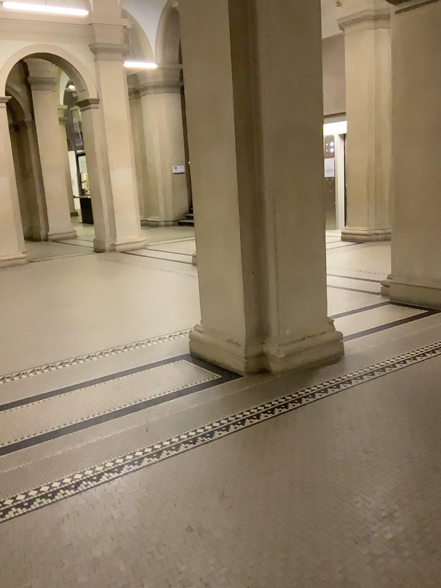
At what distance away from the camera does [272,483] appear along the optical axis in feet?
9.73

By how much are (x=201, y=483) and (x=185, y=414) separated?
89cm

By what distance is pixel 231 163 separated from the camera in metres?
4.44

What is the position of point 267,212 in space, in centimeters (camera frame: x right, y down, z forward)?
(35, -62, 443)

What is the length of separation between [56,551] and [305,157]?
10.4 feet

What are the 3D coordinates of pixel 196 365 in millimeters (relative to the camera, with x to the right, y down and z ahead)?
(-205, 599, 4871)

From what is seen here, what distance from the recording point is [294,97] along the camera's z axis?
4310 millimetres

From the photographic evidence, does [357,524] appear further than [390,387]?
No

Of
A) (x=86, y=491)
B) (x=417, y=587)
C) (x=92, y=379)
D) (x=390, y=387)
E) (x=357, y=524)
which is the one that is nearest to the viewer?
(x=417, y=587)

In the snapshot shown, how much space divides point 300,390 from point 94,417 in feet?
4.71

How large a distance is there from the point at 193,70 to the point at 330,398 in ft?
8.55

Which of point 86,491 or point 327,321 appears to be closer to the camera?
point 86,491

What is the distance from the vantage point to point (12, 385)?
15.1ft

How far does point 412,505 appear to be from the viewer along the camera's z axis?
2699 millimetres

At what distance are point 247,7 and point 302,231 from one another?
5.46 ft

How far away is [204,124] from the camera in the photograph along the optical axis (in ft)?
14.6

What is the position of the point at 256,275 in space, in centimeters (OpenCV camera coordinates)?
(28, -14, 454)

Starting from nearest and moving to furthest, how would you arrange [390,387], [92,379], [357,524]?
[357,524] → [390,387] → [92,379]

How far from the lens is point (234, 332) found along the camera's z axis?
461 cm

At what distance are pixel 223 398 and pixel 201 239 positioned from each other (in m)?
1.37

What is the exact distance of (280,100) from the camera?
430 cm

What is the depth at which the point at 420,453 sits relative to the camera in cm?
315
